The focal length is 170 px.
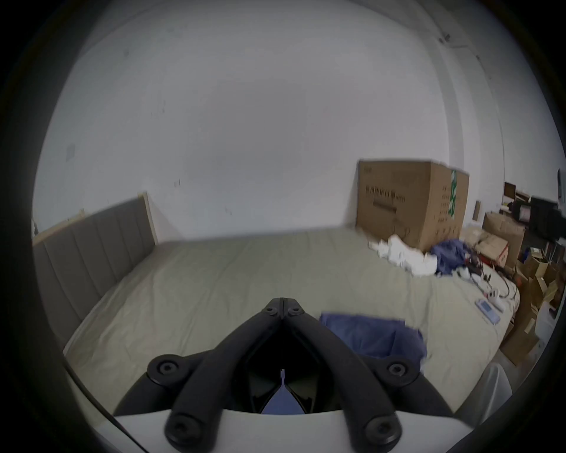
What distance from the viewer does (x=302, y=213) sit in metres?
1.124

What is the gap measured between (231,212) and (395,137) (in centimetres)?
140.3

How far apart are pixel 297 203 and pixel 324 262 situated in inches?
19.70

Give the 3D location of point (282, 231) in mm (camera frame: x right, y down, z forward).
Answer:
(-7, 29, 1115)

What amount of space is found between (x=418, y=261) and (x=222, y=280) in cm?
84.0

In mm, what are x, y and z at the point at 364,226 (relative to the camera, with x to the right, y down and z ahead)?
(577, -3, 1097)

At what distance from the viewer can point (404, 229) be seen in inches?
28.43

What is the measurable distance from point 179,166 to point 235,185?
1.316ft

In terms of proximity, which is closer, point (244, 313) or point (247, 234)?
point (244, 313)

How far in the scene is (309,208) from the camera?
1122 mm

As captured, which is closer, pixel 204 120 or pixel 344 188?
pixel 204 120

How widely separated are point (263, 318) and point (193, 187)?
108.2 centimetres

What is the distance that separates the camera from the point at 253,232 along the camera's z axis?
111.2 centimetres

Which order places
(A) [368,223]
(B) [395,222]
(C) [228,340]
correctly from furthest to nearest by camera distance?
1. (A) [368,223]
2. (B) [395,222]
3. (C) [228,340]

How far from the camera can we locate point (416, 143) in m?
1.066

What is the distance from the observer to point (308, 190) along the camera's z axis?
1.081 metres

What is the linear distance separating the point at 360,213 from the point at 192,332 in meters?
1.190

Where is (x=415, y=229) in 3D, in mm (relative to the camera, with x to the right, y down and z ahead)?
(640, 12, 649)

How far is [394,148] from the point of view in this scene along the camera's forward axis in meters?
1.066

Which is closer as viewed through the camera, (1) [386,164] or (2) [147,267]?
(2) [147,267]

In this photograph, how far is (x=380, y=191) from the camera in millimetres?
892

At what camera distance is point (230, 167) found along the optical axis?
37.68 inches

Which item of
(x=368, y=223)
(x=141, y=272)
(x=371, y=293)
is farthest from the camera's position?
(x=368, y=223)
